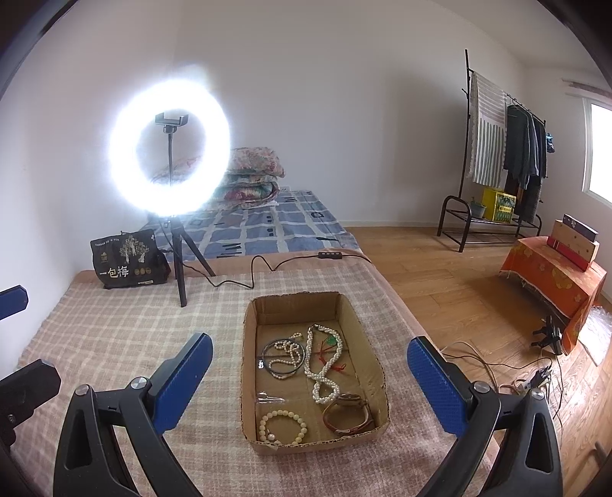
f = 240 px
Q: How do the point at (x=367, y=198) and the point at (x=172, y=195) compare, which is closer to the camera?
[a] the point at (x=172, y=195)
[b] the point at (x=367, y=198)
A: a
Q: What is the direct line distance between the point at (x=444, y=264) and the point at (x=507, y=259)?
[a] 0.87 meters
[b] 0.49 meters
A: b
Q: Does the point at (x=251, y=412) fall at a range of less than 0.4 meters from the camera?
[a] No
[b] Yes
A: b
